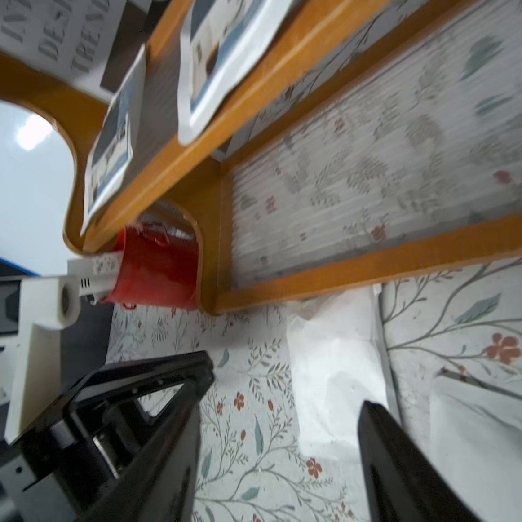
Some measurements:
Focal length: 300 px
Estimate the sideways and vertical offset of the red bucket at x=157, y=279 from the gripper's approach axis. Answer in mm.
152mm to the left and 104mm down
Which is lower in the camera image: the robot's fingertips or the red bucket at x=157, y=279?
the robot's fingertips
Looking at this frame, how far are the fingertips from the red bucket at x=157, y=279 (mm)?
approximately 304mm
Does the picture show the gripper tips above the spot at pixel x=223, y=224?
no
